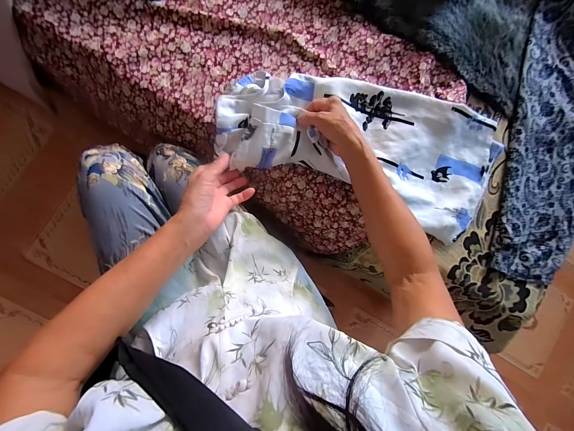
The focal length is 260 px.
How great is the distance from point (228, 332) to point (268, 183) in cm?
29.4

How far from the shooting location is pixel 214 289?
395 mm

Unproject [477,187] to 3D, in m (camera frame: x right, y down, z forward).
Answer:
(0.380, -0.055, 0.520)

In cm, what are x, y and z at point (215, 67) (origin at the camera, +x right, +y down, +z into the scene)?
(-12.3, -25.4, 44.6)

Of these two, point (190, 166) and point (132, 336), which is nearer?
point (132, 336)

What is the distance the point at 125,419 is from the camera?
0.178 m

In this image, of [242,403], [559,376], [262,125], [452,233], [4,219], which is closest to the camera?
[242,403]

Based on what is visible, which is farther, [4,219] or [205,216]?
[4,219]

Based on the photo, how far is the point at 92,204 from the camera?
1.203 ft

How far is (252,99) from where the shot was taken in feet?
1.373

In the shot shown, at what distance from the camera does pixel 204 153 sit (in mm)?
486

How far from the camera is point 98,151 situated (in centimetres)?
38.1

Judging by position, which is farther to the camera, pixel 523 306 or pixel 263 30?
pixel 523 306

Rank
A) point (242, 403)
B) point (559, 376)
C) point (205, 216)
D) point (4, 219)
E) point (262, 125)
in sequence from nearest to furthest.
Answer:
point (242, 403) < point (205, 216) < point (262, 125) < point (4, 219) < point (559, 376)

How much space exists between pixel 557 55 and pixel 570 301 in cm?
102.6

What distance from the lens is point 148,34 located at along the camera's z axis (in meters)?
0.425

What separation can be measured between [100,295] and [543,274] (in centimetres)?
80.0

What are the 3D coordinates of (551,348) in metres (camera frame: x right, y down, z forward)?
(1.049, 0.526, 1.032)

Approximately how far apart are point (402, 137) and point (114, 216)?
1.622 ft

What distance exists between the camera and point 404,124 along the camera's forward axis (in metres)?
0.481

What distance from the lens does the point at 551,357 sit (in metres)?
1.033

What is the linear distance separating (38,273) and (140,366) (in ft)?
2.883

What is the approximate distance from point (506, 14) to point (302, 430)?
0.770 meters
